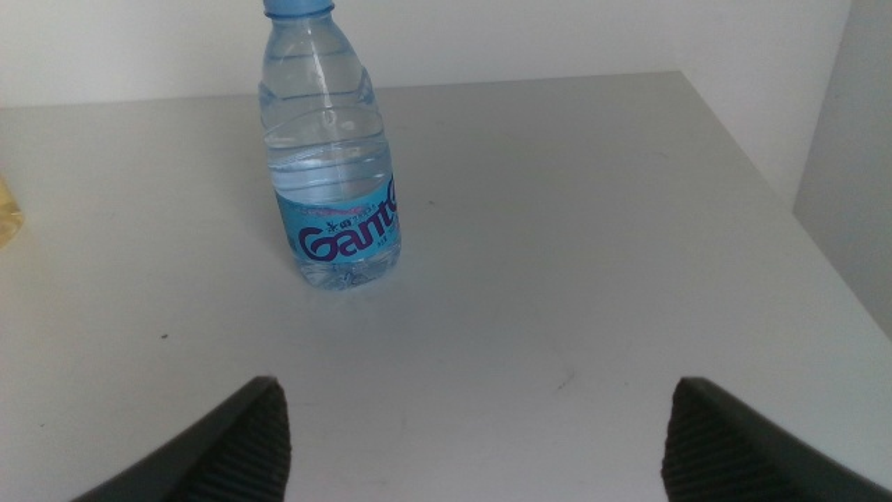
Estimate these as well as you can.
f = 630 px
(1) lateral delta fingertips to the bottle seen at (324, 124)
Solution: Around 6.7 cm left.
(2) How much approach distance remains between the fingertips and the bottle seen at (324, 124)?
Solution: Roughly 21.6 cm ahead of the tips.
